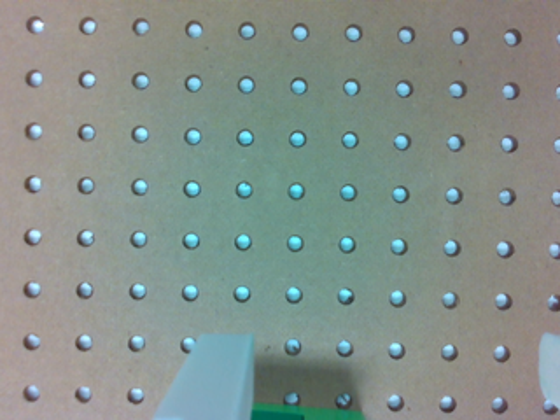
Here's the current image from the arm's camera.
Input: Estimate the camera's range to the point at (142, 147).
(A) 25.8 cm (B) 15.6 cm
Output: (A) 25.8 cm
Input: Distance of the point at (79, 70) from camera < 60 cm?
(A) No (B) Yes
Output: (B) Yes
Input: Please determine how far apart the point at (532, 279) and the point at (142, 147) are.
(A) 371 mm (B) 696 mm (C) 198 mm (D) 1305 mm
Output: (C) 198 mm
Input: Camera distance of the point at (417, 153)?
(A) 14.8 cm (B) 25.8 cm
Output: (B) 25.8 cm
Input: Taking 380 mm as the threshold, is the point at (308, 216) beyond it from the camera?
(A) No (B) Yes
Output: (A) No
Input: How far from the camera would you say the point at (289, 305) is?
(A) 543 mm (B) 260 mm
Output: (B) 260 mm
